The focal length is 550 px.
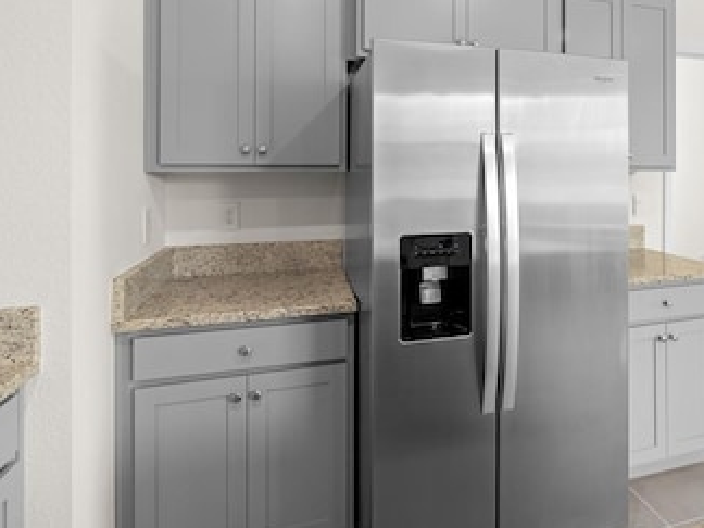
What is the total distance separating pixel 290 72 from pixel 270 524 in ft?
5.41

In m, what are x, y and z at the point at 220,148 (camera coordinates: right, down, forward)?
(-0.49, -0.46, 2.27)

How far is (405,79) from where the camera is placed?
65.1 inches

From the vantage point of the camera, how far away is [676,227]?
5.38 meters

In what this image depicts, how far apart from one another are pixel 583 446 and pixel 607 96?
4.08ft

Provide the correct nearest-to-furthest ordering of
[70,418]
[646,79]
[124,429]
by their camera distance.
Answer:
[70,418]
[124,429]
[646,79]

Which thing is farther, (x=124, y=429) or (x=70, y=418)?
(x=124, y=429)

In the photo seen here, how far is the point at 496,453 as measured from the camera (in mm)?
1875

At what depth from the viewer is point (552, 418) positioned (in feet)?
6.22

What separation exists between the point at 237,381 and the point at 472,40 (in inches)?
63.1

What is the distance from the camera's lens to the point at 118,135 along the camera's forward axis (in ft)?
6.35

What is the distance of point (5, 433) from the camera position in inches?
62.1

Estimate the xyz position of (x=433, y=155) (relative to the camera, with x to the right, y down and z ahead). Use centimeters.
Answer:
(26, -35, 170)

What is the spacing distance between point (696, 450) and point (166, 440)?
7.51 feet

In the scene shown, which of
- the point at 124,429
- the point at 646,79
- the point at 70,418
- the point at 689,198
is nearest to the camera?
the point at 70,418

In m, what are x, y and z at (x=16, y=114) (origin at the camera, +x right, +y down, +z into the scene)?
(-0.81, -0.39, 1.56)

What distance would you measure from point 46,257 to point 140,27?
0.99 meters

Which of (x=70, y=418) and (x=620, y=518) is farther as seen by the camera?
(x=620, y=518)

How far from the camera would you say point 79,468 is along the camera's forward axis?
173cm

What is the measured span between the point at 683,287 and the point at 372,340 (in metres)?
1.53

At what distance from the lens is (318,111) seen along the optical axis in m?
2.29

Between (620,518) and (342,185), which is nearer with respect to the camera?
(620,518)

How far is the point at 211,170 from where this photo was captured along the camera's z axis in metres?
2.28
